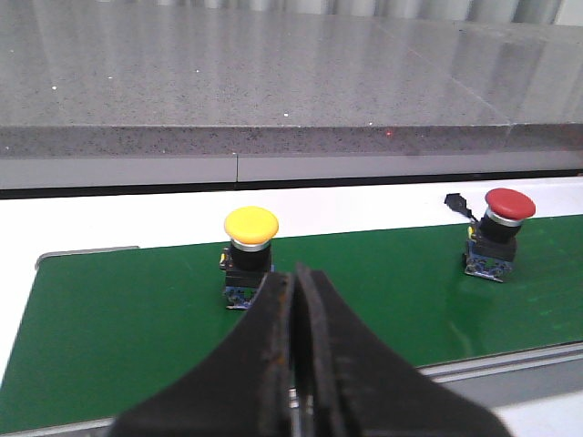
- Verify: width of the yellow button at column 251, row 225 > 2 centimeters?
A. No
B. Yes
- B.
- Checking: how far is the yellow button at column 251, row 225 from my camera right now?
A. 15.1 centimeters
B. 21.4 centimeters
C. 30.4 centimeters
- C.
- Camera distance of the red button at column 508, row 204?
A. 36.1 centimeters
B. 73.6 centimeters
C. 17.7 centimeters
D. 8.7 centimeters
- A.
